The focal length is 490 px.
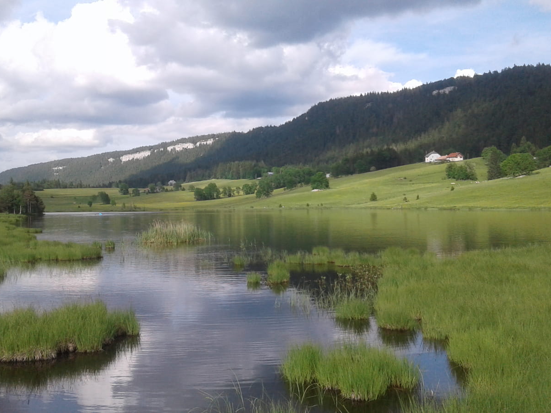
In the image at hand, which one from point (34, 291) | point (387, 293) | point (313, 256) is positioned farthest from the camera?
point (313, 256)

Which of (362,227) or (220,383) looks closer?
(220,383)

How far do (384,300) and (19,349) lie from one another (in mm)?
11270

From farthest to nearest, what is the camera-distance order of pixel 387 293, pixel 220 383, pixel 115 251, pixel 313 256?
pixel 115 251 → pixel 313 256 → pixel 387 293 → pixel 220 383

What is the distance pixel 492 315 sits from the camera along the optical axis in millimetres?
13005

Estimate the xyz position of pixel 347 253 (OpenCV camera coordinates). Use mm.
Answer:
(4838, 3157, 32711)

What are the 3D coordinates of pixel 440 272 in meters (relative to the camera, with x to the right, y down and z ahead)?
(7.01, 2.81, 20.87)

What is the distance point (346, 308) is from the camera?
16261 millimetres

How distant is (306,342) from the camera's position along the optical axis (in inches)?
477

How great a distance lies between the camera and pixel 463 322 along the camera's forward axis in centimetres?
1281

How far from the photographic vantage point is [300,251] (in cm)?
3391

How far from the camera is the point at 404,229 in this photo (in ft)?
172

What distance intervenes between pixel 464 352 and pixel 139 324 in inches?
387

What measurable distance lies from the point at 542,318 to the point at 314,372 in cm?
613

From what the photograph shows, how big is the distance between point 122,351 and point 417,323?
8.64 m

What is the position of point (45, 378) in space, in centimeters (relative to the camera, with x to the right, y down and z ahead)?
(-523, 393, 1101)

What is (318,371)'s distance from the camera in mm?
10329

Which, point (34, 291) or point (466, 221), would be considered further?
point (466, 221)

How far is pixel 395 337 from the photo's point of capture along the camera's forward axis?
45.3 feet

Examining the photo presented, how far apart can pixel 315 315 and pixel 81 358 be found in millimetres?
7651

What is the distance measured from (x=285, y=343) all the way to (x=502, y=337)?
5.48m

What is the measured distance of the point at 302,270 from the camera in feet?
89.4
